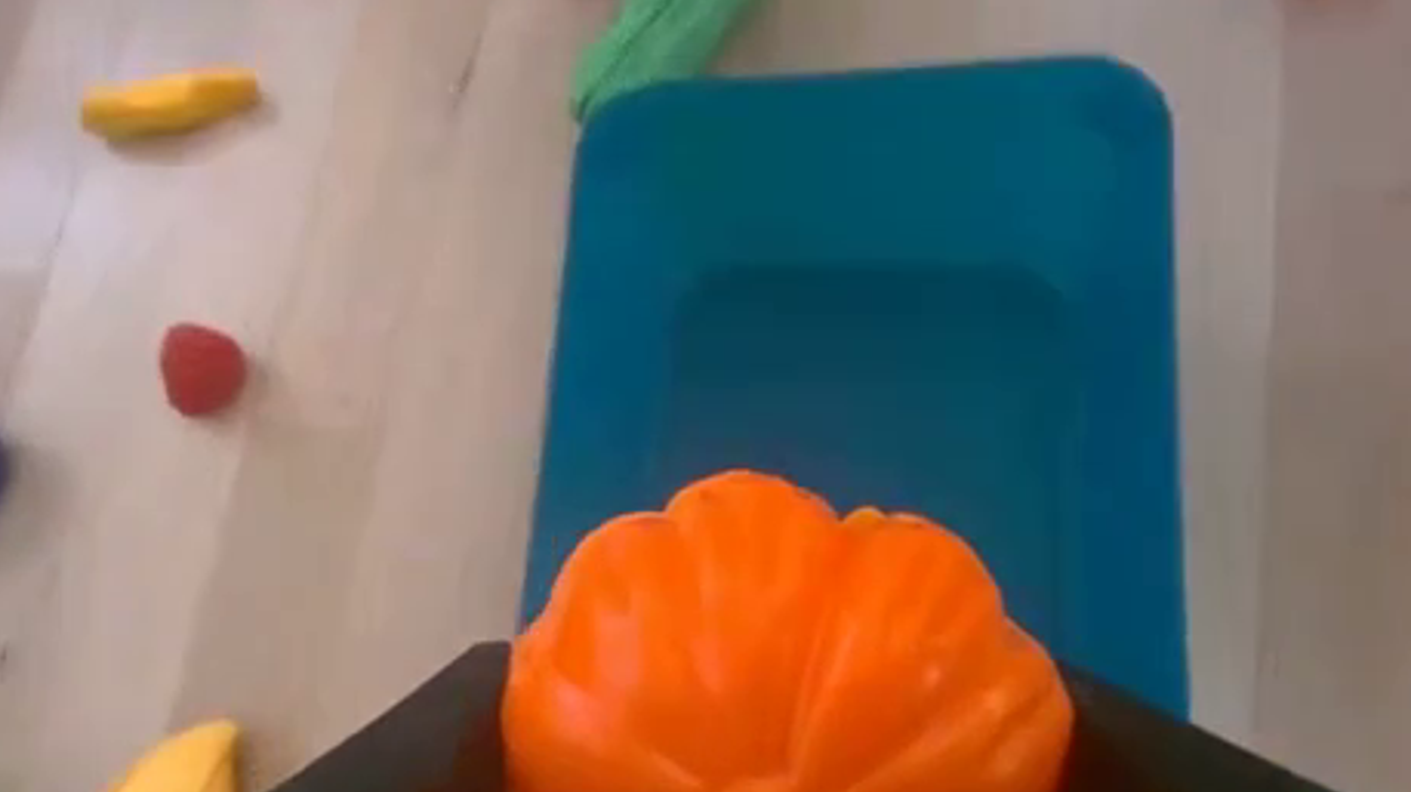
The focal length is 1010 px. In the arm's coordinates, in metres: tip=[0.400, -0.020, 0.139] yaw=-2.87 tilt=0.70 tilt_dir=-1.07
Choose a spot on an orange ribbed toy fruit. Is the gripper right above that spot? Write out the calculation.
Orange ribbed toy fruit: pixel (780, 768)
Going straight down, the gripper lands at: (741, 718)
Error right in the image ≈ 0.005 m
Error up in the image ≈ -0.008 m
Image right, in the arm's axes = (cos(yaw), sin(yaw)) = (cos(-2.87), sin(-2.87)) = (-0.963, -0.268)
Image up, in the arm's axes = (-sin(yaw), cos(yaw)) = (0.268, -0.963)
Move = error right · image right + error up · image up = 0.005 · (-0.963, -0.268) + (-0.008) · (0.268, -0.963) = (-0.007, 0.006) m
New position = tip + move = (0.400, -0.020) + (-0.007, 0.006) = (0.393, -0.014) m
Length of the move = √((-0.007)² + 0.006²) = 0.009 m
Lined up (within 0.02 m)? 0.009 < 0.02, so yes
